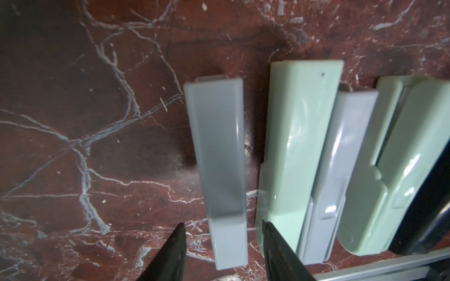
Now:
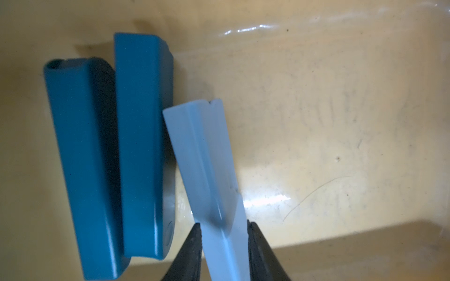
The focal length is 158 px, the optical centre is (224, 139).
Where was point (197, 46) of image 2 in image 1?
out of view
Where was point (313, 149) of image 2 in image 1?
out of view
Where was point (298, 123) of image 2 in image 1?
out of view
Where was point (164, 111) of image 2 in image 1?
moved
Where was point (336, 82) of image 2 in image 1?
out of view
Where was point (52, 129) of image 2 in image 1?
out of view
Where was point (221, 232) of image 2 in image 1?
moved
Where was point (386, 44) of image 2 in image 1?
out of view
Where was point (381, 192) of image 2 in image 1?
out of view
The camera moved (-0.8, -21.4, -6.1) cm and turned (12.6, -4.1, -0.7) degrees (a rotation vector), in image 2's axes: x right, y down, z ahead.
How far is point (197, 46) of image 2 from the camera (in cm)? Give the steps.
Match in image 1: out of view, so can't triangulate
Estimated depth: about 11.4 cm
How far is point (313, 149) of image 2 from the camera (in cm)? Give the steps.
Match in image 1: out of view, so can't triangulate
Estimated depth: about 13.0 cm
